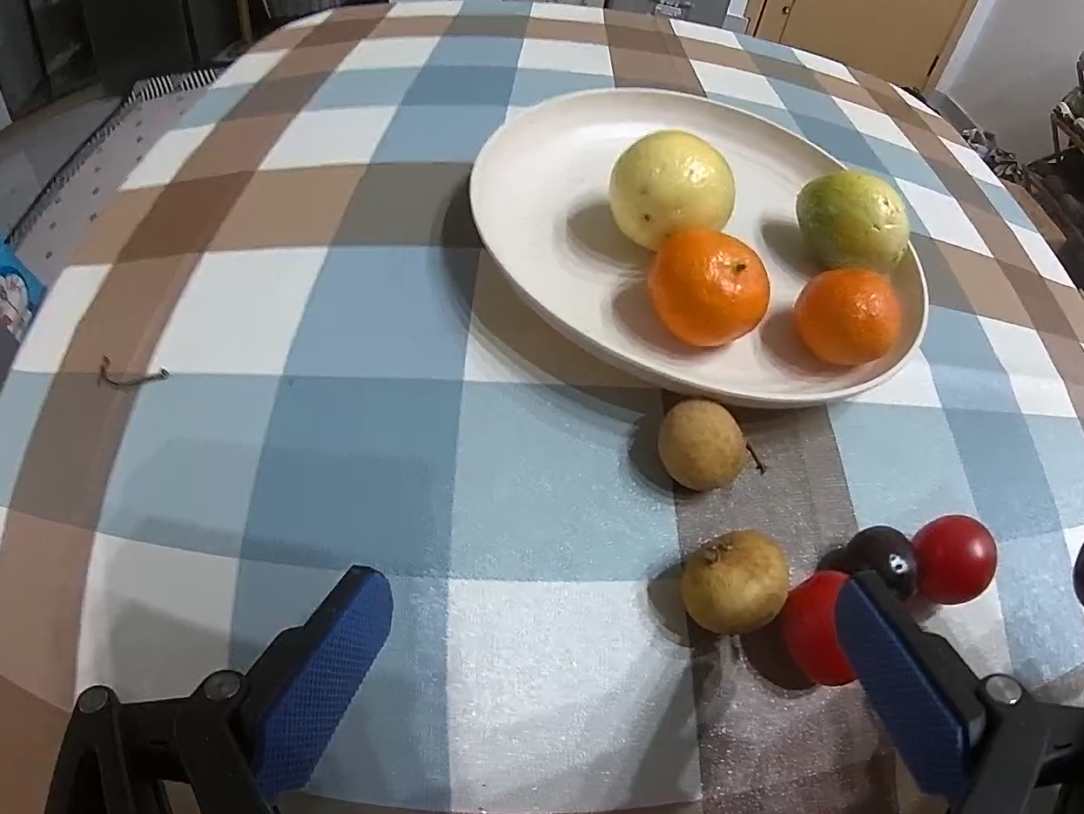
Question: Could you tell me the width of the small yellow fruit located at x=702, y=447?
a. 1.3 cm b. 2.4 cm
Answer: b. 2.4 cm

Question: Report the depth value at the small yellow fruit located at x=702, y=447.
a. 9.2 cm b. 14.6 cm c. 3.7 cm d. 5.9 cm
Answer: b. 14.6 cm

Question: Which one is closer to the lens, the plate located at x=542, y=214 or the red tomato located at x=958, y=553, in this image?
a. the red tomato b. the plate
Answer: a. the red tomato

